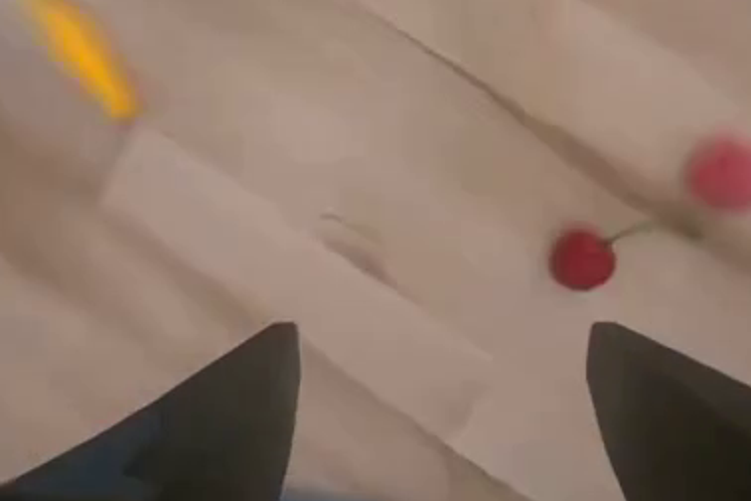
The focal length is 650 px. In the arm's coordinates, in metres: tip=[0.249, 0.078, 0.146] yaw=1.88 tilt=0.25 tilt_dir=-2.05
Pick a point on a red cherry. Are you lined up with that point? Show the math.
Red cherry: at (581, 261)
Where the gripper would land: (488, 206)
Offset right in the picture: about 0.038 m
Offset up in the picture: about -0.020 m
Picture right, in the arm's axes = (cos(yaw), sin(yaw)) = (cos(1.88), sin(1.88)) = (-0.304, 0.953)
Picture up, in the arm's axes = (-sin(yaw), cos(yaw)) = (-0.953, -0.304)
Move = offset right * picture right + offset up * picture up = 0.038 * (-0.304, 0.953) + (-0.020) * (-0.953, -0.304) = (0.008, 0.042) m
New position = tip + move = (0.249, 0.078) + (0.008, 0.042) = (0.257, 0.120) m
Length of the move = sqrt(0.008^2 + 0.042^2) = 0.043 m
Lined up (within 0.02 m)? 0.043 >= 0.02, so no
